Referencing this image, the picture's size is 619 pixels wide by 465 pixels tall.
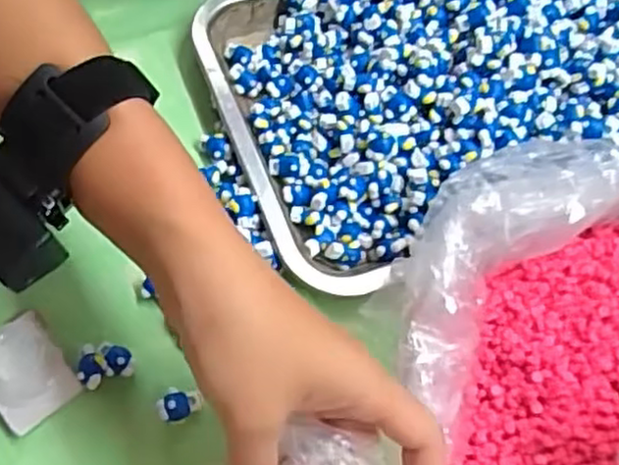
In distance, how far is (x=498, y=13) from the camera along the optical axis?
429 millimetres

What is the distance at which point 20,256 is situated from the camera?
26.3cm

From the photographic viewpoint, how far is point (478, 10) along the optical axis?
16.79 inches

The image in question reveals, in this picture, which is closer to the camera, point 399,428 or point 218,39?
point 399,428

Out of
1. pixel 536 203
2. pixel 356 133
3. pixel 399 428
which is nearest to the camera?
pixel 399 428

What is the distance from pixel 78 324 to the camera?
0.347 metres

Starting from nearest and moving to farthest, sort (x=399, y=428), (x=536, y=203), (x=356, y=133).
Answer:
(x=399, y=428)
(x=536, y=203)
(x=356, y=133)

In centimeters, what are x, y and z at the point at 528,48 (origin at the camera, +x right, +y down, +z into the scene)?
(11.8, -10.2, 41.1)

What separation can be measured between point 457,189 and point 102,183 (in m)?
0.183

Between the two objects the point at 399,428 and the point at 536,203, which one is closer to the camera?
the point at 399,428

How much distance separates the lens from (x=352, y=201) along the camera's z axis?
39.5 centimetres

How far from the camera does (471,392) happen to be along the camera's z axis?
36.7 centimetres

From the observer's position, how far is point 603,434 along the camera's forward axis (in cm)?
36.3

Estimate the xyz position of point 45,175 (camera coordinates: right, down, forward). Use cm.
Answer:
(-10.6, -2.3, 26.6)

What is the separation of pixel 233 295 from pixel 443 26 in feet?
0.829

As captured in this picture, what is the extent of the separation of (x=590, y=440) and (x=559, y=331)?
5.4cm

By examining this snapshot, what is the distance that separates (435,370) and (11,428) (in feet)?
0.671

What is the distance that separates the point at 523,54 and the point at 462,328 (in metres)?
0.165

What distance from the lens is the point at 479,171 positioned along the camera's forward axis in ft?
1.184

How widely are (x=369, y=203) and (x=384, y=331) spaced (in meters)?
0.076

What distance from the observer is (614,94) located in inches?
17.27

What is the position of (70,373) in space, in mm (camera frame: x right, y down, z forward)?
(-119, 70, 331)

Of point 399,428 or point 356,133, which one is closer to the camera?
point 399,428
